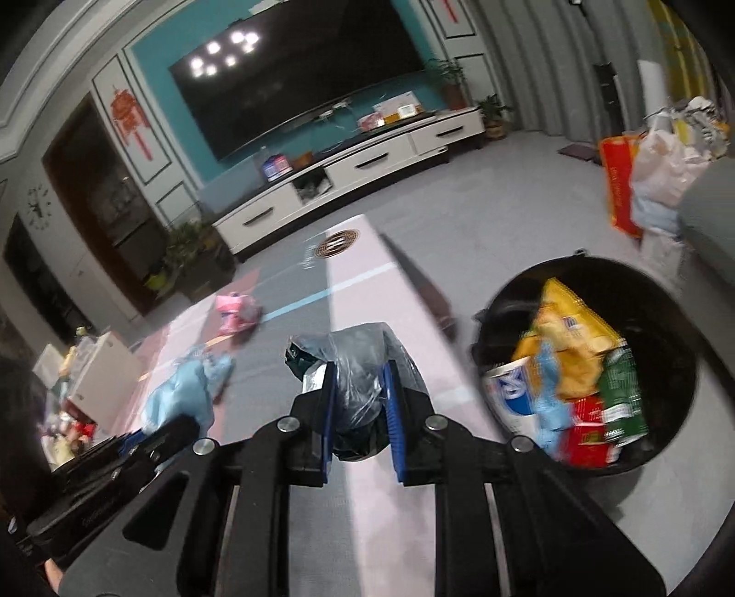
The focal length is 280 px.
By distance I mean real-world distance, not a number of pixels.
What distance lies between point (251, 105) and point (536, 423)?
7.115ft

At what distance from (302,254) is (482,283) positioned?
0.619m

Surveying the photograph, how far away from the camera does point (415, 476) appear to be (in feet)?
0.205

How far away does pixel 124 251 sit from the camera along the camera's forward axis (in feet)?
7.516

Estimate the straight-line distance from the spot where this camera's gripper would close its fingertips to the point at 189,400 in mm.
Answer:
113

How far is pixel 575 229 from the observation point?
846 millimetres

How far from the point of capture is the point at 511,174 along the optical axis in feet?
4.424

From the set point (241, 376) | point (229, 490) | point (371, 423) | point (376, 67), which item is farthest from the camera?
point (376, 67)

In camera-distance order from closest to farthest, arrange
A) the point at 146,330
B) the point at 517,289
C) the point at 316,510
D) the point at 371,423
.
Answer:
the point at 371,423 < the point at 316,510 < the point at 517,289 < the point at 146,330

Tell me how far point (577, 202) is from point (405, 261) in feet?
3.254

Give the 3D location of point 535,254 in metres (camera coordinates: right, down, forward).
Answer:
(0.601, -0.157, 0.856)

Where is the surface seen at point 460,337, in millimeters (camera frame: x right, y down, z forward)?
(270, 109, 758)

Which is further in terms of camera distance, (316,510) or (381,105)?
(381,105)

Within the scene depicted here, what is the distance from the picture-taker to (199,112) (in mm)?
1421

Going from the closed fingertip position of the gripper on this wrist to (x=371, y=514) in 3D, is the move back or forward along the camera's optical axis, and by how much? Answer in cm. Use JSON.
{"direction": "forward", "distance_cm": 3.1}

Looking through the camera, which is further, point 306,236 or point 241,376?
point 306,236

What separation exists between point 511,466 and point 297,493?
0.658ft

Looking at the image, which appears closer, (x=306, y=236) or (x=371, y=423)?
(x=371, y=423)

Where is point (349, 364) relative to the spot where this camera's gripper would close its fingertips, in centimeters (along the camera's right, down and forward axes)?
(-0.8, -0.8, -0.7)

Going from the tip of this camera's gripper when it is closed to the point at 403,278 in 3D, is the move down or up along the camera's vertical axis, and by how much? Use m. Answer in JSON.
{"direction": "up", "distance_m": 0.061}

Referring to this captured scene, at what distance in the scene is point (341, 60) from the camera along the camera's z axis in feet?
4.767

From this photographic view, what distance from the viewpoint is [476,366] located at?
206mm

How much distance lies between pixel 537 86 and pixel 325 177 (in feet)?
6.083

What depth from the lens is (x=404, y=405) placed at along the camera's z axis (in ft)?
0.283

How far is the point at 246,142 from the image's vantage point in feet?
5.430

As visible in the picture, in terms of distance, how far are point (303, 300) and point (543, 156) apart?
1840 mm

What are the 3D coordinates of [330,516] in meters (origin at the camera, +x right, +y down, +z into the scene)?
(-0.025, 0.165, 0.167)
